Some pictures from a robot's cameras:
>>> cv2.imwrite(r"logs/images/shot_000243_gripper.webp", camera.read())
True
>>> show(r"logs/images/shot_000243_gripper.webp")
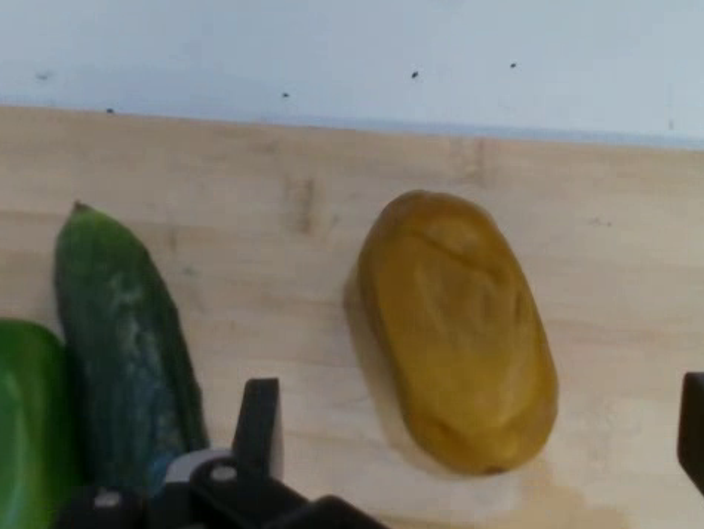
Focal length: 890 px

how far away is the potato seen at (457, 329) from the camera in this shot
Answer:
It's 0.262 metres away.
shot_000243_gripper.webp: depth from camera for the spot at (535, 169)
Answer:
Close to 0.339 metres.
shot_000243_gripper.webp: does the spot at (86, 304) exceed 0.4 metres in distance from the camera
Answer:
No.
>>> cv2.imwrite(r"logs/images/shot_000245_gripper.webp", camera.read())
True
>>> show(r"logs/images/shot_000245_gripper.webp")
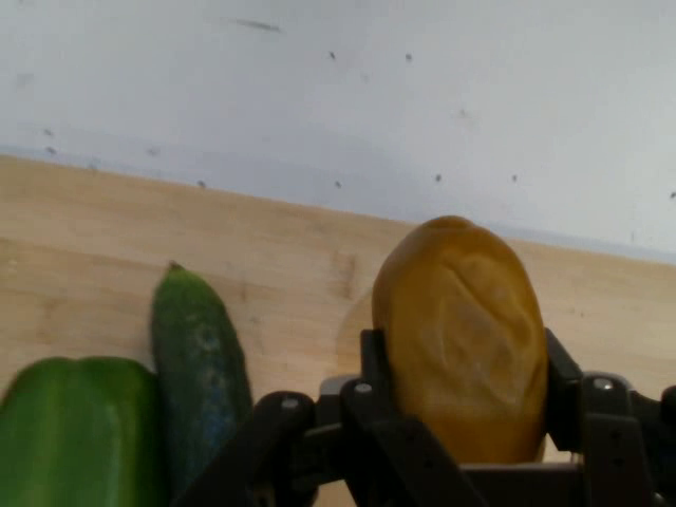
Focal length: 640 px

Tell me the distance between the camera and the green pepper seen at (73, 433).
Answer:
I'd say 0.237 metres.
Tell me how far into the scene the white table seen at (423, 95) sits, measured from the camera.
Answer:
Around 0.355 metres.
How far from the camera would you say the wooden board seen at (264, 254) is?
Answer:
The wooden board seen at (264, 254) sits about 0.319 metres away.
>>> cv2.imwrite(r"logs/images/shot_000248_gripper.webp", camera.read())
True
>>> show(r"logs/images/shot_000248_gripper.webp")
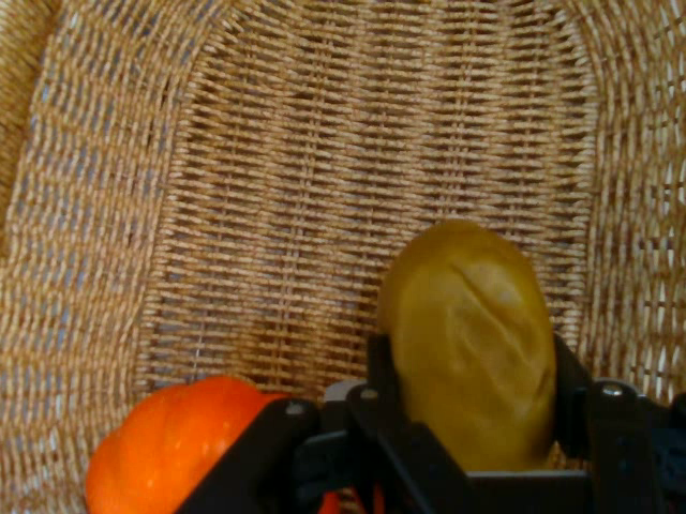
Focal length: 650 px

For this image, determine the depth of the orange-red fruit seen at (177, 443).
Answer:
The orange-red fruit seen at (177, 443) sits about 0.195 metres away.
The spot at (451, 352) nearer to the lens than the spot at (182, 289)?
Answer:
Yes.
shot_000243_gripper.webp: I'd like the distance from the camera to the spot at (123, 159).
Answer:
0.348 metres, roughly.
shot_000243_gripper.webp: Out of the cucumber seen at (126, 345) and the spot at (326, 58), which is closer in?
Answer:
The cucumber seen at (126, 345).
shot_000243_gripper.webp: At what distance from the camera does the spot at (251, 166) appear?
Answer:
That's 0.344 metres.
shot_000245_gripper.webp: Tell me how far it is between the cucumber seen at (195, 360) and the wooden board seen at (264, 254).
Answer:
Straight line: 0.074 metres.
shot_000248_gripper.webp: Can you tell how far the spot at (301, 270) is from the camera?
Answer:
The depth is 0.276 metres.
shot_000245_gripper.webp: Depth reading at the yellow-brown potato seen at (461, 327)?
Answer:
Depth: 0.153 metres.
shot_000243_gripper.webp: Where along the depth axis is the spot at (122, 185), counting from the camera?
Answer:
0.344 metres from the camera.
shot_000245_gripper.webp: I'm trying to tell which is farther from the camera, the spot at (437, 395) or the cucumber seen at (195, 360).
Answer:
The cucumber seen at (195, 360) is further away.
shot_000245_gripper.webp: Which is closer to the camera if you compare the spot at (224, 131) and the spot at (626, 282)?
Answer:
The spot at (626, 282).
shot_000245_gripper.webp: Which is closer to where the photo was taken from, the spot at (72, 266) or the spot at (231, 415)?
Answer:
The spot at (231, 415) is in front.
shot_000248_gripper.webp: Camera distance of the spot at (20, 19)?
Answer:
I'd say 0.248 metres.
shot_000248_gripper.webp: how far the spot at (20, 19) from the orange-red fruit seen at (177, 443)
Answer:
I get 0.172 metres.
